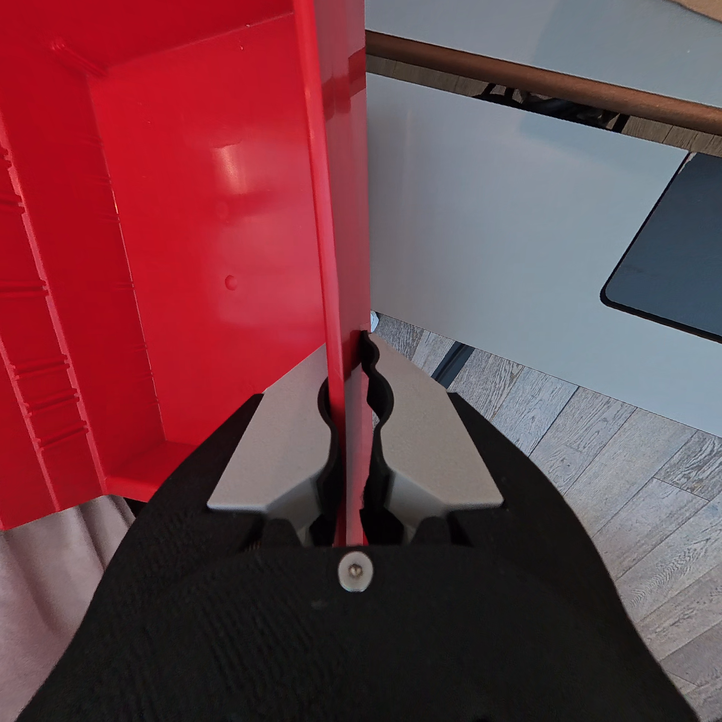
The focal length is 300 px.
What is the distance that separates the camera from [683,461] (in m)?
0.906

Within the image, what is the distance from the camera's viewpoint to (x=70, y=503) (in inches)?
7.91

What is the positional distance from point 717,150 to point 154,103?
348 millimetres

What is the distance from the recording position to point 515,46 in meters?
0.186

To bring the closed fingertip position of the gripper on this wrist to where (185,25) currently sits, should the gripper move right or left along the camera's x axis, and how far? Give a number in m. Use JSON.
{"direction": "left", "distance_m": 0.089}

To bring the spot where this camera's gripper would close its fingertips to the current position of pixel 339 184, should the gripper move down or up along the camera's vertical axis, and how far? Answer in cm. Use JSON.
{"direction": "up", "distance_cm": 4.1}

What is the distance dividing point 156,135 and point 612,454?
1.278 m

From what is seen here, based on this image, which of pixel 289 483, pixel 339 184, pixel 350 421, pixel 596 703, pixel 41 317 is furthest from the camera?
pixel 41 317

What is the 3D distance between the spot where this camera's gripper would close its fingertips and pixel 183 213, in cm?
14.7

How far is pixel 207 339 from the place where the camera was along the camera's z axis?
218 mm

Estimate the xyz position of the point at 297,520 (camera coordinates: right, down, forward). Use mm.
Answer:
(-14, 36, 69)

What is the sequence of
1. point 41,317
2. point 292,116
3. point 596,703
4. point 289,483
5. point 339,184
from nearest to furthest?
1. point 596,703
2. point 289,483
3. point 339,184
4. point 292,116
5. point 41,317

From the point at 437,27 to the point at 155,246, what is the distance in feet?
0.766

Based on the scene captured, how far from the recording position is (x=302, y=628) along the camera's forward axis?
0.044m

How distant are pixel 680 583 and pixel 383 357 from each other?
161.6 cm

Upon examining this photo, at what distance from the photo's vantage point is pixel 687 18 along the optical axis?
16.3 centimetres

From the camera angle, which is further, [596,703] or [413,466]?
[413,466]

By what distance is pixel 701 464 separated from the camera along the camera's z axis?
0.895 meters

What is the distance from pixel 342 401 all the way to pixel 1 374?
207mm

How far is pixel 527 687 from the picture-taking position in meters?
0.039

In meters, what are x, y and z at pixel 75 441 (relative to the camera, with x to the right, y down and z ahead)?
(-0.190, 0.054, 0.201)

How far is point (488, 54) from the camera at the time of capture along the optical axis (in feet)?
0.626

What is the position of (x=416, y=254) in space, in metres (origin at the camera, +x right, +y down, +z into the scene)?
(0.045, -0.085, 0.243)

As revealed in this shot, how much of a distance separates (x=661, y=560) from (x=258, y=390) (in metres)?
1.510

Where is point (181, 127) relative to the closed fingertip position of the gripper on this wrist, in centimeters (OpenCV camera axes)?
(-10.6, -12.7, 2.9)

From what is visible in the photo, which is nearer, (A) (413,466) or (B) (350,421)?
(A) (413,466)

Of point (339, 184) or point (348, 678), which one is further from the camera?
point (339, 184)
